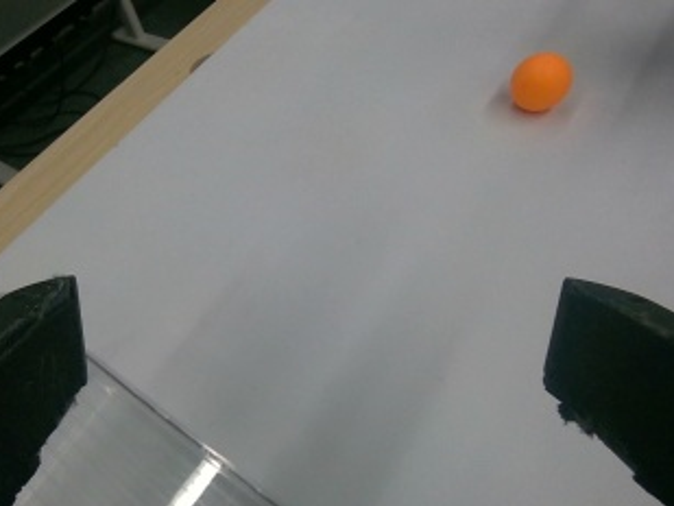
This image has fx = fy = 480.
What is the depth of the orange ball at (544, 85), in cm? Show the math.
Real size ≈ 3.6 cm
Edge pixels: (525, 62), (556, 101)
Size in the image = √((556 − 525)² + (101 − 62)²) = 50 px
Depth = focal length × real size ÷ size in the image = 480 × 3.6 ÷ 50 = 34.6 cm
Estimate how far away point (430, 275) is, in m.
0.301
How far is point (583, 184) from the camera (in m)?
0.317
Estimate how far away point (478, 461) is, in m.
0.239
